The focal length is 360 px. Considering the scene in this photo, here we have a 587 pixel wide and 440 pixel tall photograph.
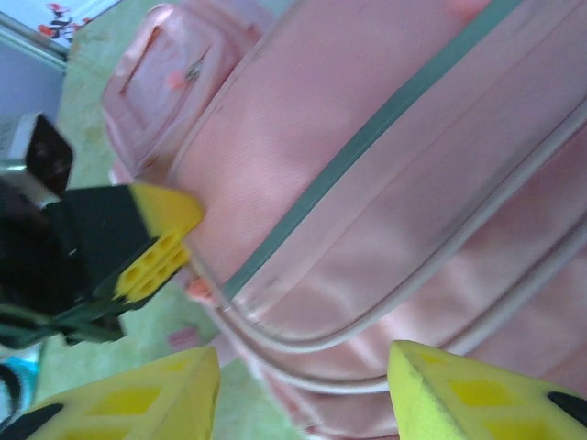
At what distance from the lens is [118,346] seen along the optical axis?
395mm

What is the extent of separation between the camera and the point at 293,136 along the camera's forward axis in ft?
0.569

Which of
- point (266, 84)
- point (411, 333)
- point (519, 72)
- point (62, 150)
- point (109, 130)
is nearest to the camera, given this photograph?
point (519, 72)

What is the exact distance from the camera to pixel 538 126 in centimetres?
13.0

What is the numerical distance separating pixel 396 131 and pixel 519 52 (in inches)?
2.05

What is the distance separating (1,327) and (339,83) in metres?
0.181

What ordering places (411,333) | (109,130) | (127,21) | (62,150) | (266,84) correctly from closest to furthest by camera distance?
(411,333), (266,84), (62,150), (109,130), (127,21)

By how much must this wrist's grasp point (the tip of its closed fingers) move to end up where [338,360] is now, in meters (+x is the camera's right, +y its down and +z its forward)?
(0.018, 0.029, 0.074)

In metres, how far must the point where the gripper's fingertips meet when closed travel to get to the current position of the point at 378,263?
0.067

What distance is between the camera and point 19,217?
162mm

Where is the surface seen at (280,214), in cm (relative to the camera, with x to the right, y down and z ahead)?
(-0.8, -0.3, 17.2)

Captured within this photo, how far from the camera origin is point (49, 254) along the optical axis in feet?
0.572

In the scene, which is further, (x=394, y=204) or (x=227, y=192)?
(x=227, y=192)

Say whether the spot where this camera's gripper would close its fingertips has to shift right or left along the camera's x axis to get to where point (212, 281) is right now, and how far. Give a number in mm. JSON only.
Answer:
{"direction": "left", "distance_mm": 46}

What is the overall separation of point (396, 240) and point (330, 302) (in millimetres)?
40

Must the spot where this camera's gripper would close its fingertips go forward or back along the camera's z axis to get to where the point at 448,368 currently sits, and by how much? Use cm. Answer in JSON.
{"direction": "back", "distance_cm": 2.0}

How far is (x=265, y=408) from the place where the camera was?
282 mm

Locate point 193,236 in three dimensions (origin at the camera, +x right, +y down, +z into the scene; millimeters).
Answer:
(-58, 9, 202)

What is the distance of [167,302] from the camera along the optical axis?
36.4cm

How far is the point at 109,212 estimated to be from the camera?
7.06 inches

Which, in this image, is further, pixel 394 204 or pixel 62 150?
pixel 62 150

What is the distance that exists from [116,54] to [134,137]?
1.094 ft

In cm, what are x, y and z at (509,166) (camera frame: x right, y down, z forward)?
(8.0, -2.0, 13.2)

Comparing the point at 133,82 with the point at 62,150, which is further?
the point at 133,82

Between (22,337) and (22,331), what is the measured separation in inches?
0.61

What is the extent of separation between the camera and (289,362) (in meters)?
0.174

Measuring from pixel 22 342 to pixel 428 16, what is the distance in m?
0.243
